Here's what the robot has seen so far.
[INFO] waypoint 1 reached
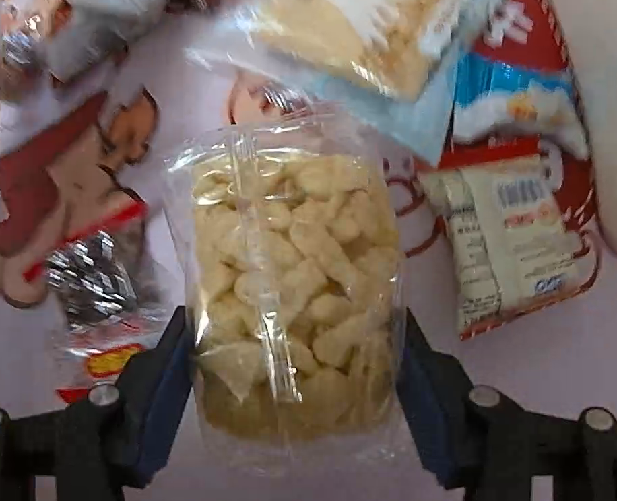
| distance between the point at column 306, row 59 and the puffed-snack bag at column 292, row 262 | 4.3 inches. |
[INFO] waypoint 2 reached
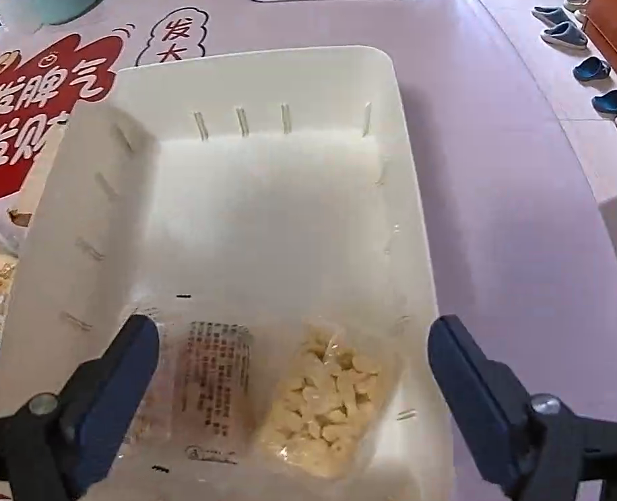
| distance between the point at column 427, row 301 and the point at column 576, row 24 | 83.7 inches. |
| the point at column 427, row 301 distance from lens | 7.5 inches. |
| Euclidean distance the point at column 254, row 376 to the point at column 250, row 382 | 0.2 inches. |
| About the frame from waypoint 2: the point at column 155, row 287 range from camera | 11.2 inches. |
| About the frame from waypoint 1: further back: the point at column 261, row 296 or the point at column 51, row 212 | The point at column 51, row 212. |
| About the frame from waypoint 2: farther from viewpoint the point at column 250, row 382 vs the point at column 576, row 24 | The point at column 576, row 24. |
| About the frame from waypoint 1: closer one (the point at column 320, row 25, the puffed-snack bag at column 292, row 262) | The puffed-snack bag at column 292, row 262. |
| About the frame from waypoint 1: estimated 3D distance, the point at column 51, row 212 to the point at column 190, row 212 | 5.3 inches. |
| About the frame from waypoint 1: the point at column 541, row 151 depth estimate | 7.1 inches. |
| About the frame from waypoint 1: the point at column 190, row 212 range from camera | 4.4 inches. |
